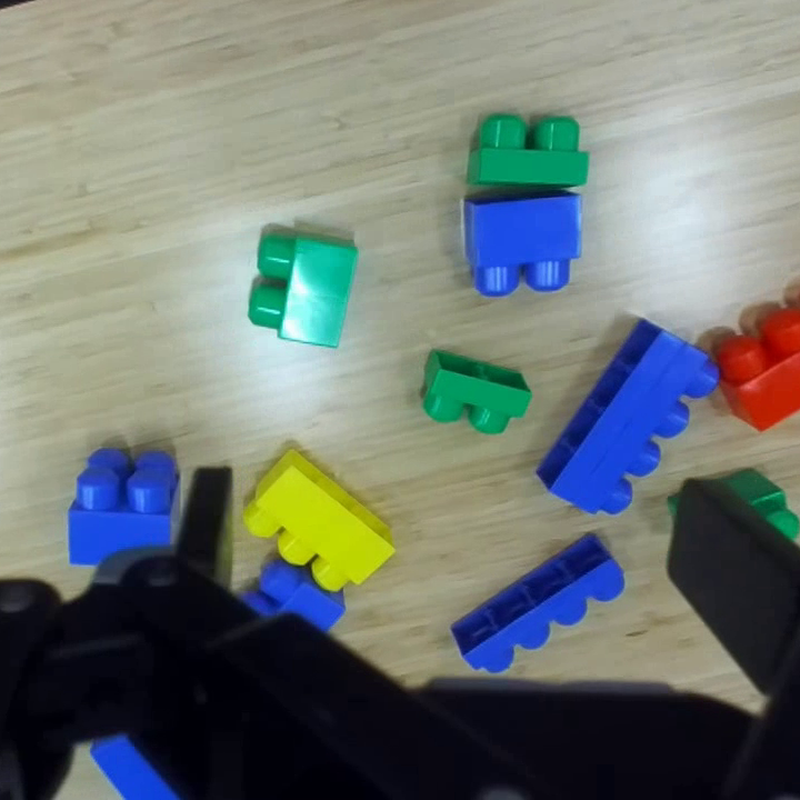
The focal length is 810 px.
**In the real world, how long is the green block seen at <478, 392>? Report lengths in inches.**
I'd say 2.7 in.

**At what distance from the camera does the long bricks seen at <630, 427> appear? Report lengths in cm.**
About 53.0 cm from the camera.

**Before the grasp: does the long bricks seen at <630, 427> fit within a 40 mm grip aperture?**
nope

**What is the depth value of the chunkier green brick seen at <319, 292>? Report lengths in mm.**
Somewhere near 491 mm.

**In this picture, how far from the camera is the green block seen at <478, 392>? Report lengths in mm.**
That's 514 mm.

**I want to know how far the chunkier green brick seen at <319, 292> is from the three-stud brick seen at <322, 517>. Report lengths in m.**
Estimated: 0.152 m.

